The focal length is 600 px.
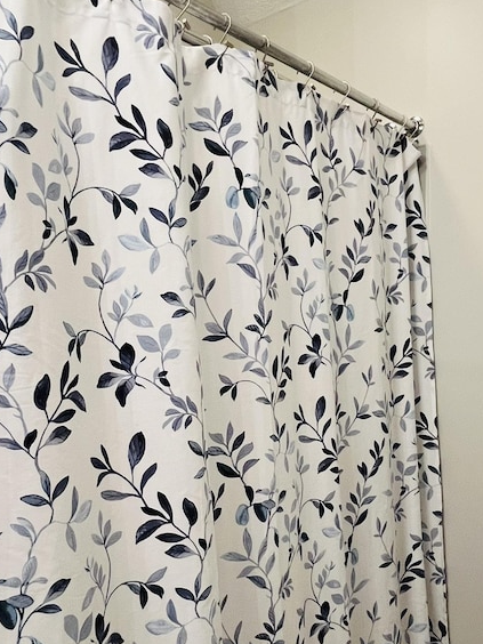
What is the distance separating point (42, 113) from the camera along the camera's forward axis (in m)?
0.93

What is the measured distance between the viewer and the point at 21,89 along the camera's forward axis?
2.91ft

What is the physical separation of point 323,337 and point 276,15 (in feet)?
4.71

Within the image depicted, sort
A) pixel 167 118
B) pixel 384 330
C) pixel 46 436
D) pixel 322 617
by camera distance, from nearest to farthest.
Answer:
pixel 46 436
pixel 167 118
pixel 322 617
pixel 384 330

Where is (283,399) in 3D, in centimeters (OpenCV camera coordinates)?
(9, 17, 131)

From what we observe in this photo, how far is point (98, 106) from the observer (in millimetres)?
1002

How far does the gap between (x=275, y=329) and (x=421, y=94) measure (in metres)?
0.98

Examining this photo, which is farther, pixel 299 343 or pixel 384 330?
pixel 384 330

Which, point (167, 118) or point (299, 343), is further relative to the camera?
point (299, 343)

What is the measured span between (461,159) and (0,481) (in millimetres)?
1509

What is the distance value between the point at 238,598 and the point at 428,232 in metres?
1.21

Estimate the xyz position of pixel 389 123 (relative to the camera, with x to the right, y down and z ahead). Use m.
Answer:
(0.44, -0.59, 1.84)

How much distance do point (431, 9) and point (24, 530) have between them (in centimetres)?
178

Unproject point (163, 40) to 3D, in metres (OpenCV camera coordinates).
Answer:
(-0.13, -0.47, 1.05)

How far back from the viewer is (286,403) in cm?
132

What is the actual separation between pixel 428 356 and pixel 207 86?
1.01 metres

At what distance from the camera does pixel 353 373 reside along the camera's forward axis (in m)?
1.52

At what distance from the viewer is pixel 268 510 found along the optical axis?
116 cm

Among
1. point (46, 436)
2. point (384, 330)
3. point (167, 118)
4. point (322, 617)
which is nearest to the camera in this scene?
point (46, 436)

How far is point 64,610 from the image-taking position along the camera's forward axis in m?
0.83

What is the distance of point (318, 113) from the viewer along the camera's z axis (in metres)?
1.49

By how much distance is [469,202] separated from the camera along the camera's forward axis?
1.74 m

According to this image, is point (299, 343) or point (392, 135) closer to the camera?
point (299, 343)
